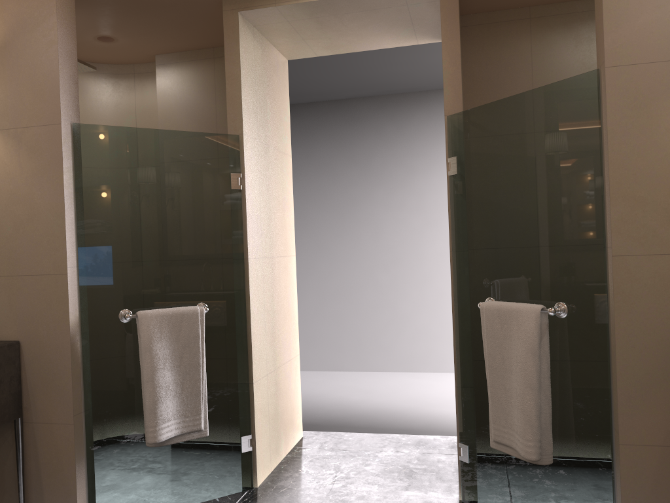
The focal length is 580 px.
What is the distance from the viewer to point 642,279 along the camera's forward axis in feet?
6.39

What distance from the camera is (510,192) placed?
563 cm

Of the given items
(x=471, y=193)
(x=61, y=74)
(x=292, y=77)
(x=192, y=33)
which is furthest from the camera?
(x=471, y=193)

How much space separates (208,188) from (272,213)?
320cm

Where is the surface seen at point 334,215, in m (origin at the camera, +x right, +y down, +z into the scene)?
(0.00, -0.35, 5.67)

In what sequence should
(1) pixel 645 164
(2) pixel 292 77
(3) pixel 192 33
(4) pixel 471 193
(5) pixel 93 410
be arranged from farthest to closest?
(4) pixel 471 193
(5) pixel 93 410
(2) pixel 292 77
(3) pixel 192 33
(1) pixel 645 164

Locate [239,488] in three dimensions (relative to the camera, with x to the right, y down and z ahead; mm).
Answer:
(-901, 2245, 5491)

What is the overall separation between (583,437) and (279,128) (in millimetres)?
3551

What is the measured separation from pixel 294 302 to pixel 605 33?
7.63ft

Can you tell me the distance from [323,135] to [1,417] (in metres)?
3.96

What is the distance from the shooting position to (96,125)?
5.97 m

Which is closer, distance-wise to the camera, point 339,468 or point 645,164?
point 645,164

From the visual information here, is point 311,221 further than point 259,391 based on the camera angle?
Yes

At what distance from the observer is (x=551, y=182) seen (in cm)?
538

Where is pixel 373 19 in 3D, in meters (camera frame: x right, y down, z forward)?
(0.21, -1.24, 3.11)

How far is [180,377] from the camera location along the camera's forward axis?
2.68m

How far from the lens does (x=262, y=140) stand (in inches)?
126

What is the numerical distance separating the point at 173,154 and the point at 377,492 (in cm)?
451

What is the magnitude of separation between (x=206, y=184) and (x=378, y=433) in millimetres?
3614

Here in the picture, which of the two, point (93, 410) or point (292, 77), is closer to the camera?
point (292, 77)

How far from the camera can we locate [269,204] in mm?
3288

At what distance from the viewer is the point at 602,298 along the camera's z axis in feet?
16.1

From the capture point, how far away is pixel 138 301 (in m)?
5.84
